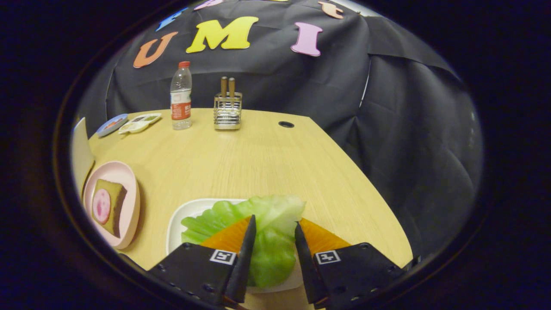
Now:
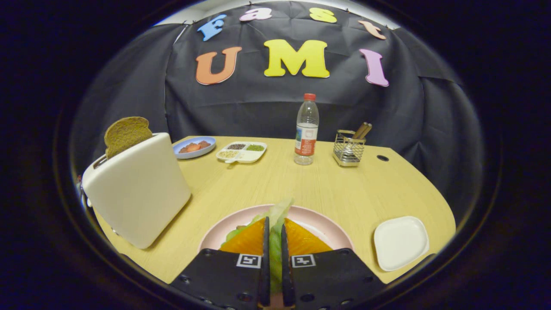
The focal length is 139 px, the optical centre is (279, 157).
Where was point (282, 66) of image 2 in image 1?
[204, 42]
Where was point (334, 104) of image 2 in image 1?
[247, 72]
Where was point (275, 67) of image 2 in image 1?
[197, 44]
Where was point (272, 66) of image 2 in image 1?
[195, 43]
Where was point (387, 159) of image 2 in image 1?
[292, 126]
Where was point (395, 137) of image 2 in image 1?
[324, 110]
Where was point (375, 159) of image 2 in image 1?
[275, 124]
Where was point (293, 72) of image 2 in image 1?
[213, 46]
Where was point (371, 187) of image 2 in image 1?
[231, 152]
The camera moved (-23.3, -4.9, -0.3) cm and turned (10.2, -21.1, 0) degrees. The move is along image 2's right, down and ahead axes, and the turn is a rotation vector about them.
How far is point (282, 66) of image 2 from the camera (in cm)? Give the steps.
Match in image 1: (204, 42)
Lens distortion: too large to triangulate
Depth by eye ~ 58.0 cm
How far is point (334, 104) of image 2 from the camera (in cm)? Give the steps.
Match in image 1: (247, 72)
Lens distortion: too large to triangulate
Depth by eye ~ 64.0 cm
